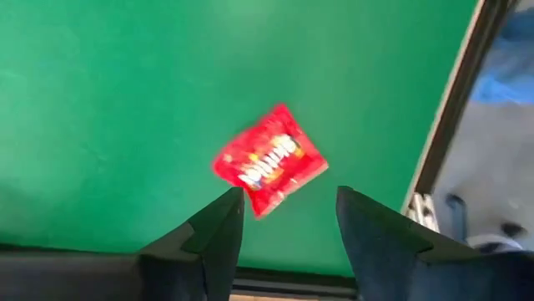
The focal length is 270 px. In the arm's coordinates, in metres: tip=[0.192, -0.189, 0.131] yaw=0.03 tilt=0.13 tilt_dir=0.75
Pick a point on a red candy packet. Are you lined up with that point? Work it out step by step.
Red candy packet: pixel (269, 161)
Going straight down, the gripper lands at: (265, 136)
Gap right in the image ≈ 0.003 m
Gap up in the image ≈ -0.023 m
Image right, in the arm's axes = (cos(yaw), sin(yaw)) = (cos(0.03), sin(0.03)) = (1.000, 0.030)
Image up, in the arm's axes = (-sin(yaw), cos(yaw)) = (-0.030, 1.000)
Move = gap right × image right + gap up × image up = 0.003 × (1.000, 0.030) + (-0.023) × (-0.030, 1.000) = (0.004, -0.023) m
Target = tip + move = (0.192, -0.189) + (0.004, -0.023) = (0.196, -0.212) m
Length of the move = √(0.004² + (-0.023)²) = 0.023 m
Lined up (within 0.02 m)? 0.023 ≥ 0.02, so no
